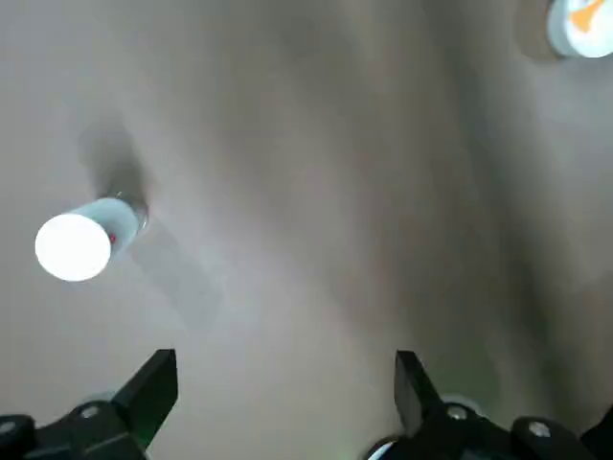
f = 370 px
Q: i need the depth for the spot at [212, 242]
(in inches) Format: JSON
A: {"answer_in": 20.6}
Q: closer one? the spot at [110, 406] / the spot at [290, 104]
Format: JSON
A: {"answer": "spot at [110, 406]"}
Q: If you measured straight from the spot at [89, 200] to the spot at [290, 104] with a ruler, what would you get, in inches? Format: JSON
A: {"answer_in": 11.5}
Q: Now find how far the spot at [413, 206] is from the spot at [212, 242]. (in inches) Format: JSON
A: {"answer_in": 12.2}
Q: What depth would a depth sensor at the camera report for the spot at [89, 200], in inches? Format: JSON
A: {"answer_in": 18.8}
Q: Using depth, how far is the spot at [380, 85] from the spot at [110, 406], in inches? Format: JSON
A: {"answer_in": 20.7}
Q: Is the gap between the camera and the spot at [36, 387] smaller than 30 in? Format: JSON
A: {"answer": true}
